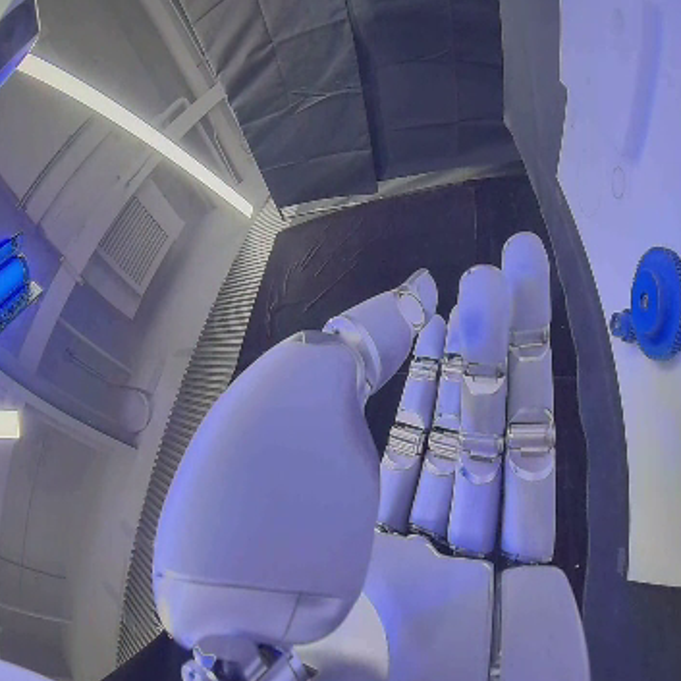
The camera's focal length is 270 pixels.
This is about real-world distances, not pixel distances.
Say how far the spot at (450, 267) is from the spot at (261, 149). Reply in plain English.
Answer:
The distance is about 1.04 metres.
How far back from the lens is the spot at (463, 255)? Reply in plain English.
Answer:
Approximately 0.86 metres.
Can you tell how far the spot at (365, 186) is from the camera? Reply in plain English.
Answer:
1.25 metres or so.
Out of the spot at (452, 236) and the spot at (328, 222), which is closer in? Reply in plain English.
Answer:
Closer: the spot at (452, 236)
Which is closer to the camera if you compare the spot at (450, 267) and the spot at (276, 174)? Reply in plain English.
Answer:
Looks like the spot at (450, 267).
